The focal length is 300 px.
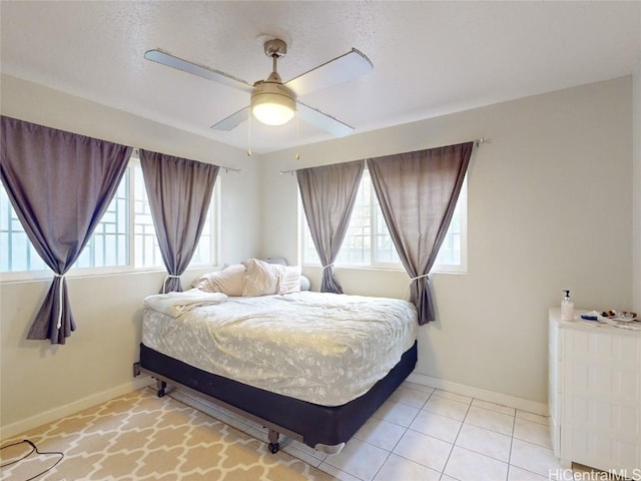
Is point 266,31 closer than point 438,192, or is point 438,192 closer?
point 266,31

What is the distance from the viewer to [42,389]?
2.35m

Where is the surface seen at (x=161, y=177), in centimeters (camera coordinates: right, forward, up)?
(-161, 304, 63)

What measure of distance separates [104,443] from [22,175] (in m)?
2.02

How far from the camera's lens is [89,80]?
2.29 m

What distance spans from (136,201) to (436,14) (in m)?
2.94

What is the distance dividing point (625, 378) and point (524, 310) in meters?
0.82

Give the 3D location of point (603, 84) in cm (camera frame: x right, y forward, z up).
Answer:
(213, 226, 117)

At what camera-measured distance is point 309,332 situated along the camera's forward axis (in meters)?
1.94

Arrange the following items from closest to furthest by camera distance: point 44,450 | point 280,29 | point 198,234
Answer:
point 280,29
point 44,450
point 198,234

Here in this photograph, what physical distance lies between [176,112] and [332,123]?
1.64 m

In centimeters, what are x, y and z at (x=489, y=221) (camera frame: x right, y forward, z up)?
(152, 270, 17)

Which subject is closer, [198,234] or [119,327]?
[119,327]

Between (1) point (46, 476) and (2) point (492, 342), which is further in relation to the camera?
(2) point (492, 342)

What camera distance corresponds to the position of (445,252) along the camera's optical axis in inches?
117

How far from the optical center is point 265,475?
1801 mm

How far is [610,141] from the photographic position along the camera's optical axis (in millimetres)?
2244

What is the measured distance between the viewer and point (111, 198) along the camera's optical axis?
8.88 ft

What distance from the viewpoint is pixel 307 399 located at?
181 cm

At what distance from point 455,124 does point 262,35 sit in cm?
194

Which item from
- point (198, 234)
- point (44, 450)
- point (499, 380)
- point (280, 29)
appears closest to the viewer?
point (280, 29)

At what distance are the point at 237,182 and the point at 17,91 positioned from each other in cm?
210

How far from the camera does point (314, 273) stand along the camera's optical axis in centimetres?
375
